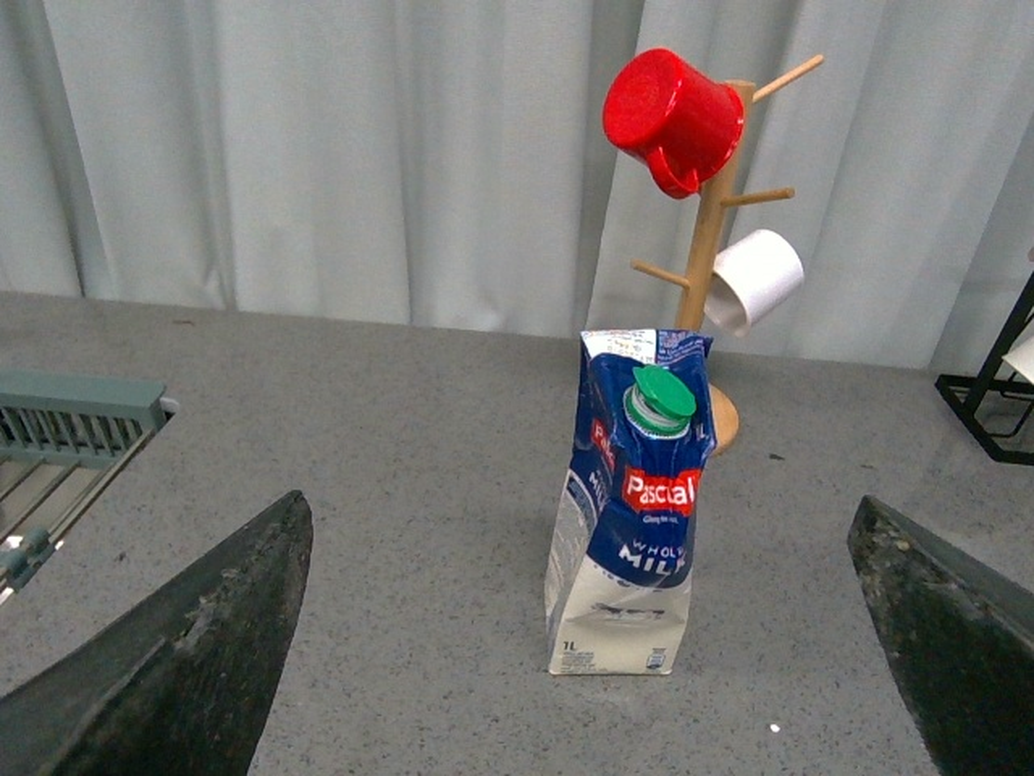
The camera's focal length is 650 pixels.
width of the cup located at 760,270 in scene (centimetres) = 8.7
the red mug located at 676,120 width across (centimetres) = 9.1
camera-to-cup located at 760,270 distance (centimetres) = 52.2
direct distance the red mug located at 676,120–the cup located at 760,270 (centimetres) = 17.1
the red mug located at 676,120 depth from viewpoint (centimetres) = 40.2
